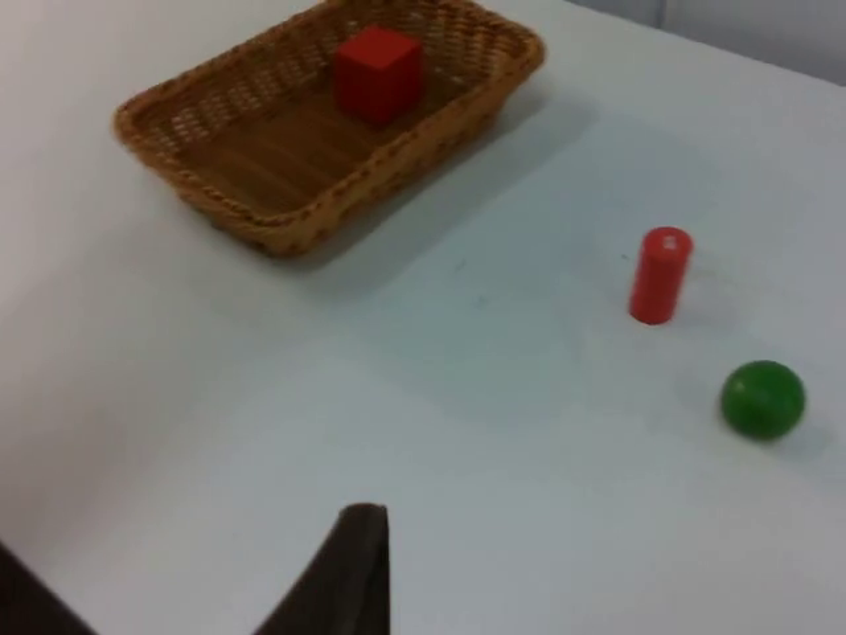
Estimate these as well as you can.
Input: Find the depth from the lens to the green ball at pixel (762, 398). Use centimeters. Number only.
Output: 42.7
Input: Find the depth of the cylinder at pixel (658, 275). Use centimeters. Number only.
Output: 47.4
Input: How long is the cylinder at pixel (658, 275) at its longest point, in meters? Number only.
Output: 0.064
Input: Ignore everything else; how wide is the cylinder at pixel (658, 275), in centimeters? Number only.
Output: 2.7
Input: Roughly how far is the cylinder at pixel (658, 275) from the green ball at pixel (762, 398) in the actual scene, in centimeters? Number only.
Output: 9.2
